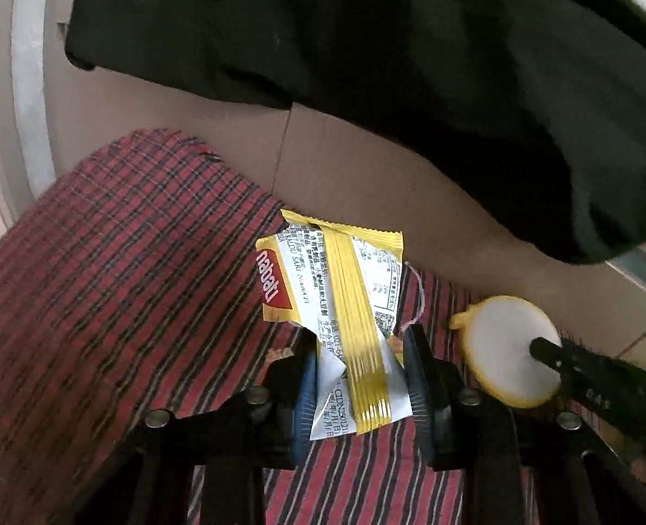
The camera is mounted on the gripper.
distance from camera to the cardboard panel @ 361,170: 26.8 centimeters
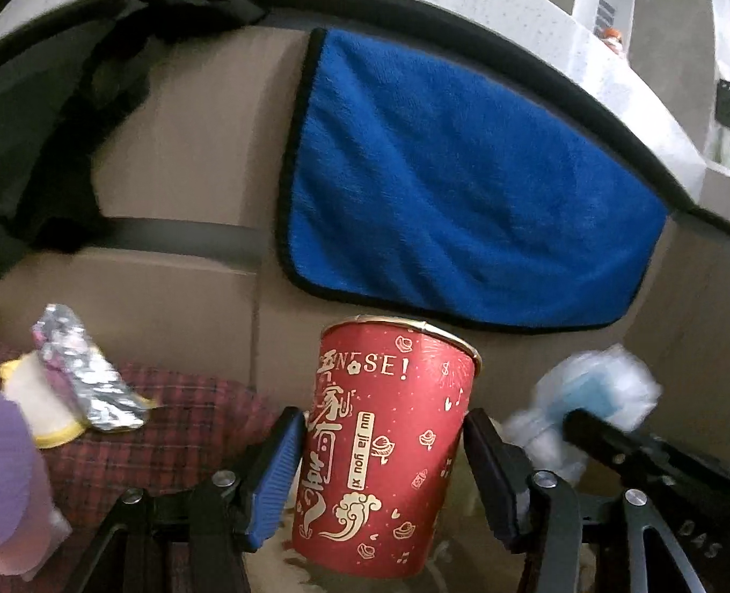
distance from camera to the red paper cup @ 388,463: 8.8 centimeters
